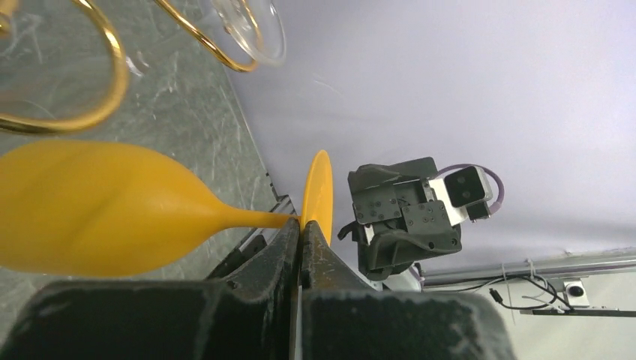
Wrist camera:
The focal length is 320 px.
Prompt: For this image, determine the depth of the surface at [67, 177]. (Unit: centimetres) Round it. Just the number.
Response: 14

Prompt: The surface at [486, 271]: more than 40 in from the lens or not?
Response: No.

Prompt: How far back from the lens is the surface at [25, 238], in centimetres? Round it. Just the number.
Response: 13

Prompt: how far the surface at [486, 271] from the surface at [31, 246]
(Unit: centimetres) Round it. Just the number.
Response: 85

